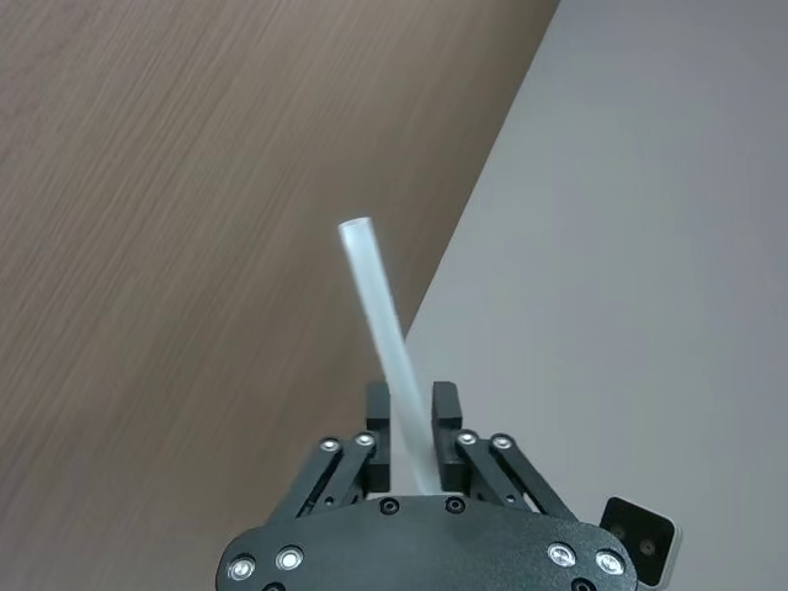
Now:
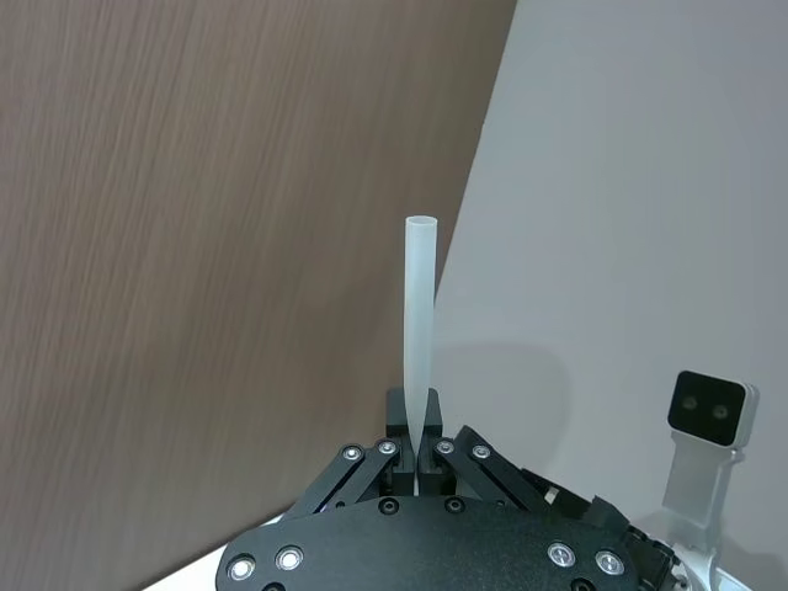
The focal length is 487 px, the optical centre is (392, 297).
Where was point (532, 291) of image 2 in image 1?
[471, 411]
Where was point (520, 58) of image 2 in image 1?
[487, 196]
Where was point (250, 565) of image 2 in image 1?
on the gripper
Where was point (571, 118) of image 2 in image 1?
[527, 257]
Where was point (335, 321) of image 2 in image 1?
[276, 412]
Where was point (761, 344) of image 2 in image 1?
[678, 497]
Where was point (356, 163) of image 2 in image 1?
[330, 260]
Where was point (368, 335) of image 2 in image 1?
[305, 431]
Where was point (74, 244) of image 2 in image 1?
[37, 290]
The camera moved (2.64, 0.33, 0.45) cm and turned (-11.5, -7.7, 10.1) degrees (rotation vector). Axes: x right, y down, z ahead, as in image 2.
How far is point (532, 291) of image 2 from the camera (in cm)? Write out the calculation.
In image 1: (471, 411)
Lens distortion: small
With the camera's turn undone = (471, 411) rotated by (11.5, 7.7, -10.1) degrees = (548, 292)
Disparity in x = 548 - 532 = 16 px
Pixels from centre = 548 - 392 = 156 px
Depth = (focal length · move right - pixels from centre · move ahead) / disparity = (487 · 2.64 - 156 · 0.45) / 16 = (1285.68 - 70.2) / 16 = 1215.48 / 16 = 76.0 cm
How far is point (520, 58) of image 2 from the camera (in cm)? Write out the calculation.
In image 1: (487, 196)
Lens distortion: small
With the camera's turn undone = (487, 196) rotated by (11.5, 7.7, -10.1) degrees = (536, 59)
Disparity in x = 536 - 520 = 16 px
Pixels from centre = 536 - 392 = 144 px
Depth = (focal length · move right - pixels from centre · move ahead) / disparity = (487 · 2.64 - 144 · 0.45) / 16 = (1285.68 - 64.8) / 16 = 1220.88 / 16 = 76.3 cm
